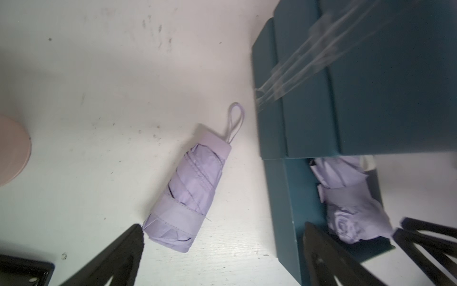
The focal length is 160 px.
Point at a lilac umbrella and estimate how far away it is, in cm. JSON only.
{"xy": [172, 225], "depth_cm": 21.0}
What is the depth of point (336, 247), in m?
0.072
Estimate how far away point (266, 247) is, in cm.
28.0
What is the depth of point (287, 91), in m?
0.214
